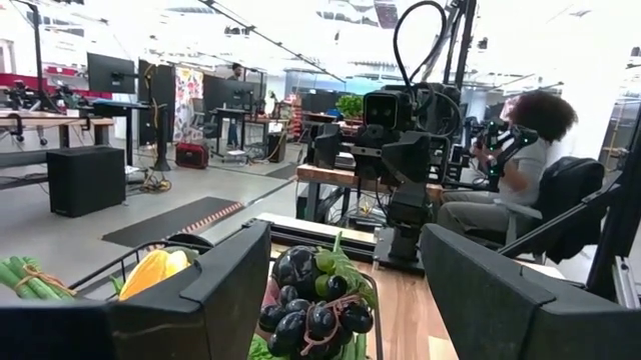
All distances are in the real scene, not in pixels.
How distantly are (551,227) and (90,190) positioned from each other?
11.487 feet

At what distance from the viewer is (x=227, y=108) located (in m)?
5.59

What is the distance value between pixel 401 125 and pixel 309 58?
5.28 metres

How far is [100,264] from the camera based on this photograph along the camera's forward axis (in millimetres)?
2175

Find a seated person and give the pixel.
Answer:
(521,160)

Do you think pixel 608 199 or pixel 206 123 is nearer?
pixel 608 199

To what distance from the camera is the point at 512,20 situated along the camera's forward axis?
4336mm

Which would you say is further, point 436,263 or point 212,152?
point 212,152

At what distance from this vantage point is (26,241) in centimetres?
235.7

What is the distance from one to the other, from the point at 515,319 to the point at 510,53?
5.39 m

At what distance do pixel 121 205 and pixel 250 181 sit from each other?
75.07 inches

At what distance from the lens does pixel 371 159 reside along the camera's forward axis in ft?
1.43

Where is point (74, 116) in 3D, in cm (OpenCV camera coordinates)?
(-249.5, -66.7, 323.0)

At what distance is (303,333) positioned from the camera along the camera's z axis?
22.0cm

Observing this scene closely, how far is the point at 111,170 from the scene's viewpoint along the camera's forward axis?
319.3 centimetres

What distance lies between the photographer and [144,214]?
3.18 m

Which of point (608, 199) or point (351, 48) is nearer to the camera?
point (608, 199)

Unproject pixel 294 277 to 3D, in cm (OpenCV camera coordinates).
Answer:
(-2.4, 8.3, 28.3)
